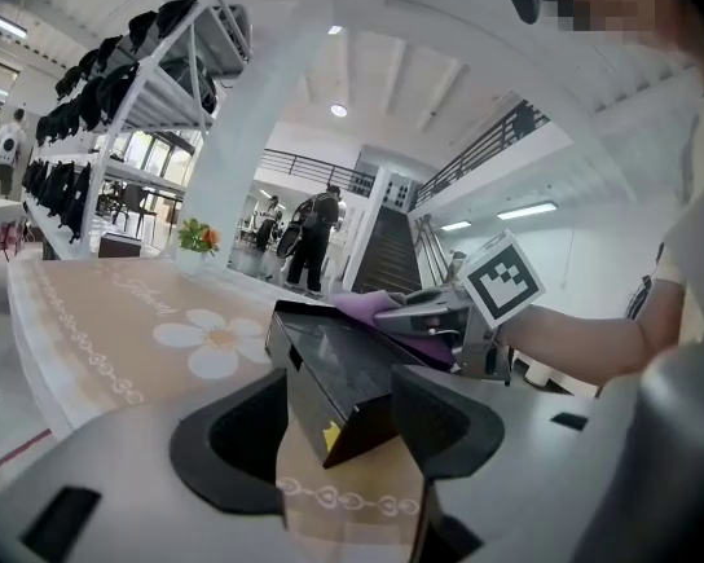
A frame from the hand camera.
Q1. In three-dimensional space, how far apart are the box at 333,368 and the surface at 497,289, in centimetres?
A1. 17.2 centimetres

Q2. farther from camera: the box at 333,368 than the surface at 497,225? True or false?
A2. False

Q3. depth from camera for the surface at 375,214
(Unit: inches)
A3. 112.4 inches

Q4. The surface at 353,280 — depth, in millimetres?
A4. 2842 millimetres

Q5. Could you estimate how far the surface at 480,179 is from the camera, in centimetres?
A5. 264.8 centimetres

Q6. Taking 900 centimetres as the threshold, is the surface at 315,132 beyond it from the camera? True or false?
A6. False

